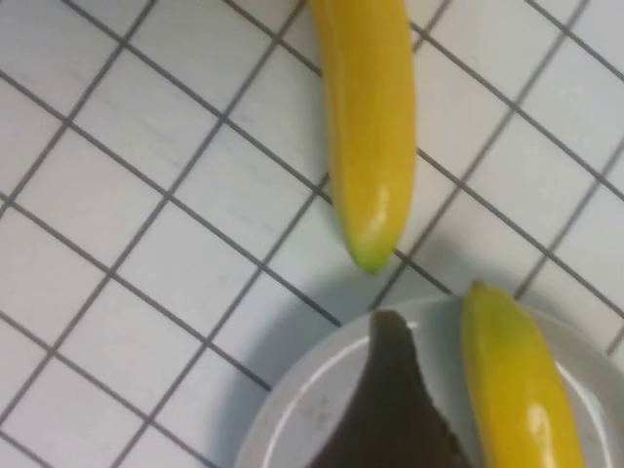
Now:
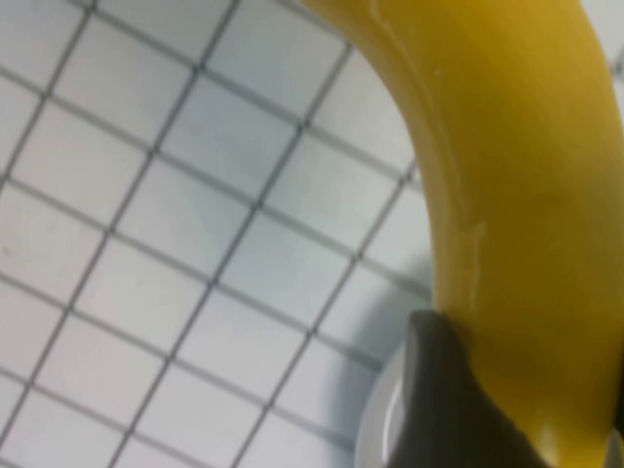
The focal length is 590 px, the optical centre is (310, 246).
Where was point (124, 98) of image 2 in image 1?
[53, 66]
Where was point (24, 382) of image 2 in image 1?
out of view
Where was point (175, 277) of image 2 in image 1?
[74, 257]
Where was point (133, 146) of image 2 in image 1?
[53, 116]
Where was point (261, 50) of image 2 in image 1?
[202, 44]
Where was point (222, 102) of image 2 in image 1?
[154, 88]
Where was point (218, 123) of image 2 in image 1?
[147, 108]
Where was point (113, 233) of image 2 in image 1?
[16, 201]
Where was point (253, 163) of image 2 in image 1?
[177, 153]
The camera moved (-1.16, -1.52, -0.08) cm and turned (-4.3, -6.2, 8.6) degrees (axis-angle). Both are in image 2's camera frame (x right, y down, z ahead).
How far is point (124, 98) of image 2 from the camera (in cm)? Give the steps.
In image 1: (53, 66)
Lens distortion: small
With the camera's turn undone = (53, 66) rotated by (4.3, 6.2, -8.6) degrees = (94, 61)
Parallax in y = 61 - 98 = -37 px
Pixels from centre = 61 - 246 = -185 px
Depth = (focal length * move down - pixels from centre * move ahead) / parallax = (590 * (-1.52) - (-185) * (-0.08)) / (-37) = (-896.8 - 14.8) / (-37) = -911.6 / (-37) = 24.6 cm
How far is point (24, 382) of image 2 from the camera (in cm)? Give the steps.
In image 1: out of view, so can't triangulate
Depth by eye: about 26.3 cm
